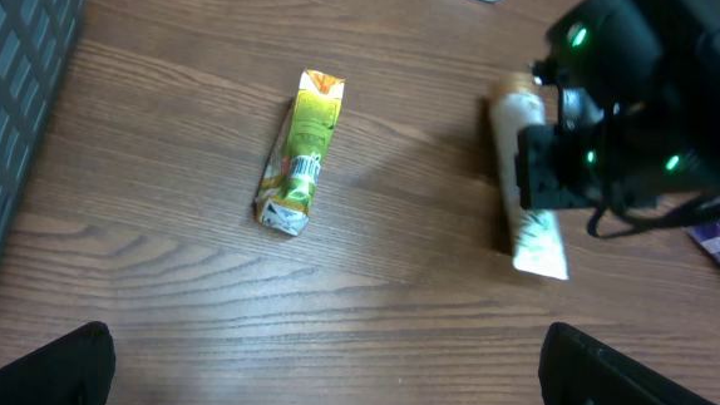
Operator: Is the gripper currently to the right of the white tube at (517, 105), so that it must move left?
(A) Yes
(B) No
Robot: (B)
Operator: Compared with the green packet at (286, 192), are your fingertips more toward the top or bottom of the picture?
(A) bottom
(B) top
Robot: (A)
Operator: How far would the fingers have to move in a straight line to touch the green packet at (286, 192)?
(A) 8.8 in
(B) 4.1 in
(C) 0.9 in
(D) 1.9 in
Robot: (A)
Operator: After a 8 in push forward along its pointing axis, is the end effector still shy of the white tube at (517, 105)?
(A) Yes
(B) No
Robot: (A)
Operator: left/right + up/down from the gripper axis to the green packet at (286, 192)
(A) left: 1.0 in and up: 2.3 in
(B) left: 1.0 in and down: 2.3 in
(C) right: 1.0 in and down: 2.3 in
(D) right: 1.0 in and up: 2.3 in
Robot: (B)
